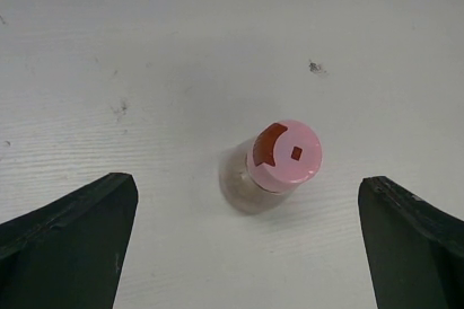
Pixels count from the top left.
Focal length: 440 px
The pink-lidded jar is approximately 4.8 centimetres in width.
